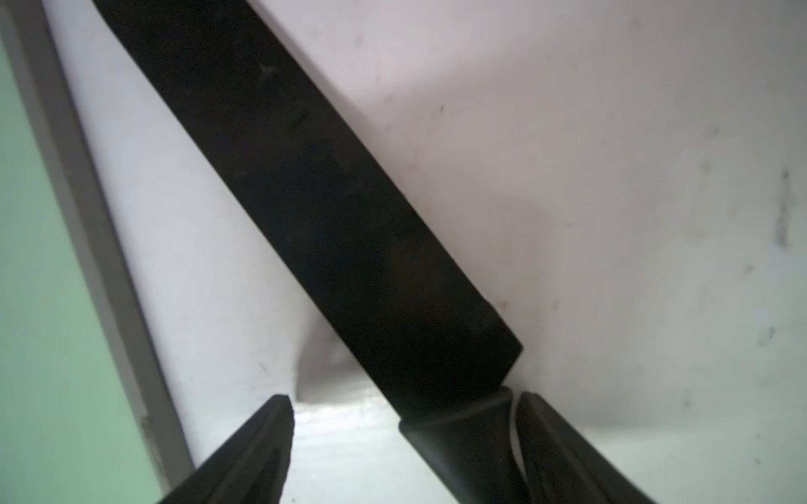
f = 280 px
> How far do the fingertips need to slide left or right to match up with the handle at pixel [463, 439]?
1.8cm right
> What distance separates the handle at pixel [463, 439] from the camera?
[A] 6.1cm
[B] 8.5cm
B
